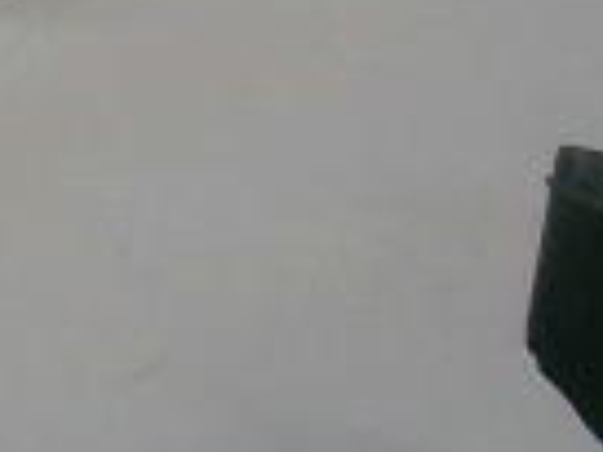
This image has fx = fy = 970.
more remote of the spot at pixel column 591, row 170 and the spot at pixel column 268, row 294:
The spot at pixel column 268, row 294
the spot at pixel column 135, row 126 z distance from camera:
0.259 m
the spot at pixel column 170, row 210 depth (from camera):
0.230 m
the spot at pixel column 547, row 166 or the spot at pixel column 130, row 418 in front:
The spot at pixel column 130, row 418
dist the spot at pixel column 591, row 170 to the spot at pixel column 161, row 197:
0.146 m
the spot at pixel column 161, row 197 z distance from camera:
0.234 m
